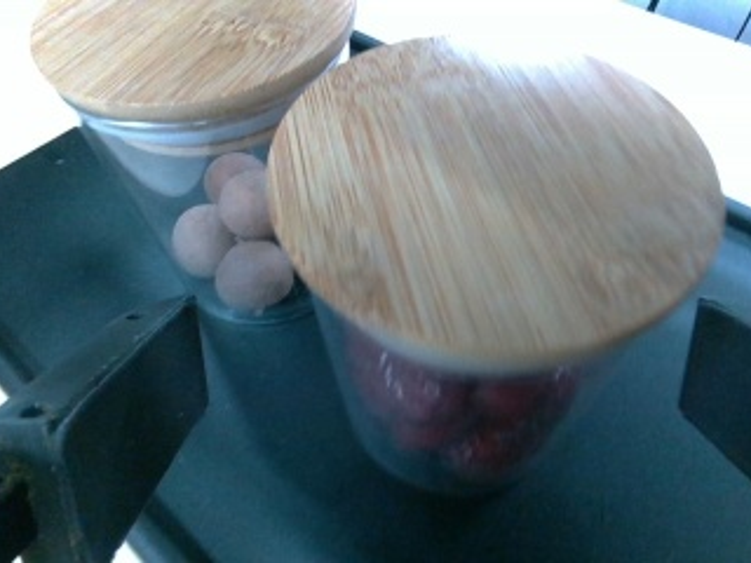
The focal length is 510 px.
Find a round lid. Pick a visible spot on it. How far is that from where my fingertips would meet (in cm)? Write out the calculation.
Where the fingertips would meet: at (436, 310), depth ≈ 11.2 cm
Round lid: at (498, 202), depth ≈ 7.2 cm
Forward = object depth - fingertip depth = 7.2 - 11.2 = -4.0 cm
Right of the fingertips ≈ 0.6 cm
Down from the fingertips ≈ -1.8 cm
Distance = √(forward² + right² + down²) = √((-4.0)² + 0.6² + (-1.8)²) = 4.4 cm
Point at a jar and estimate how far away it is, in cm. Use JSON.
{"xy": [179, 76], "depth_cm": 9.4}
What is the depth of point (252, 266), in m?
0.139
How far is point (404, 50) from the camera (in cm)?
9.4
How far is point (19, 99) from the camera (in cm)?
24.6
